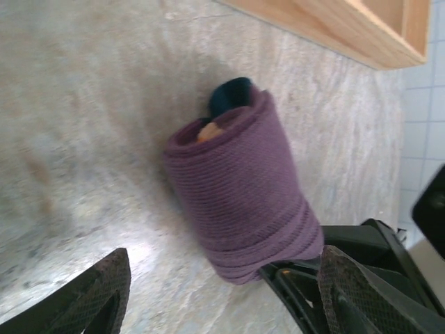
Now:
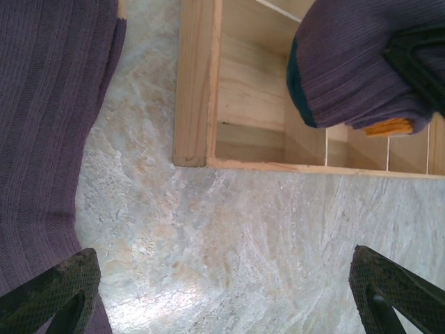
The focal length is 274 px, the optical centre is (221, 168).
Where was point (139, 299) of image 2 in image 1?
out of view
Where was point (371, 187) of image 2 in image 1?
[328, 66]
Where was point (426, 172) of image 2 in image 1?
[403, 37]
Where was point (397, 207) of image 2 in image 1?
[358, 104]
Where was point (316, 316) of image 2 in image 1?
hidden
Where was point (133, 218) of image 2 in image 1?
out of view
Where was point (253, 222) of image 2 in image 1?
[102, 75]
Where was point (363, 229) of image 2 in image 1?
[319, 126]
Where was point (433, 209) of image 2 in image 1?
[393, 115]
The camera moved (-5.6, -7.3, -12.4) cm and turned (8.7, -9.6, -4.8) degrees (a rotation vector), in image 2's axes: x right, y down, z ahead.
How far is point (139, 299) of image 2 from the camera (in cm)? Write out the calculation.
Same point in image 1: out of view, so can't triangulate
Depth ≈ 19.0 cm
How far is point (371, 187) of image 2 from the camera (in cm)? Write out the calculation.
Same point in image 1: (328, 66)
Lens distortion: small
With the camera's turn undone = (328, 66) rotated by (-8.7, 9.6, 4.8) degrees = (386, 116)
Disparity in y = 116 - 187 = -71 px
Pixels from centre = 116 - 168 = -52 px
Depth = (focal length * move down - pixels from centre * move ahead) / disparity = (274 * (-7.3) - (-52) * (-12.4)) / (-71) = (-2000.2 - 644.8) / (-71) = -2645 / (-71) = 37.3 cm
